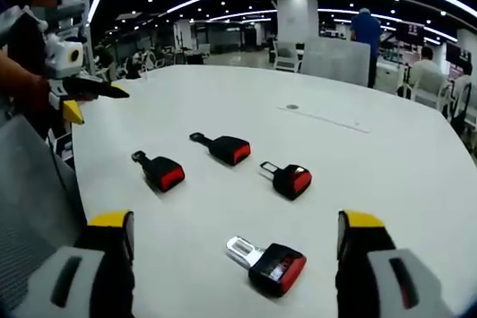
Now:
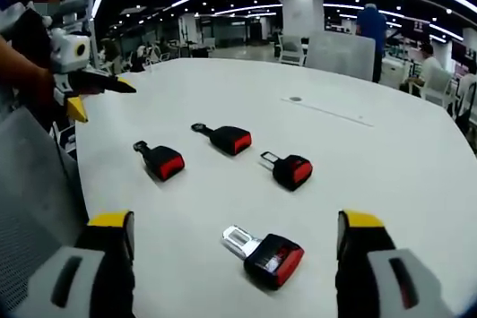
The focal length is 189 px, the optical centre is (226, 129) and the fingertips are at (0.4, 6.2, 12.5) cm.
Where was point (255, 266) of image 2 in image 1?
[260, 275]
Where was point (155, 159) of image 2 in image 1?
[155, 170]
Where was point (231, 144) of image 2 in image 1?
[231, 154]
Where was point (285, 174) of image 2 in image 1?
[285, 184]
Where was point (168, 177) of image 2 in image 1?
[168, 188]
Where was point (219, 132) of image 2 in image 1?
[218, 142]
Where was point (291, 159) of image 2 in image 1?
[291, 168]
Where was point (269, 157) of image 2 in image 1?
[268, 167]
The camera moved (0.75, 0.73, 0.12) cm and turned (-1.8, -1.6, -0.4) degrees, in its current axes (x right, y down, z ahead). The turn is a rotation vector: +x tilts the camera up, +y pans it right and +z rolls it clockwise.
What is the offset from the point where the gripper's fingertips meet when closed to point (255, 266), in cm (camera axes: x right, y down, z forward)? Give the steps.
Match in image 1: (260, 275)
Lens distortion: too large to triangulate
Depth by eye ~ 13.4 cm
Right of the camera ~ 2.6 cm
Down from the camera ~ 12.2 cm
From the fingertips = (right, down, depth) - fingertips = (2.6, 12.2, 13.4) - (0.4, 6.2, 12.5) = (2.2, 6.0, 0.9) cm
Is that point where the fingertips would close? no
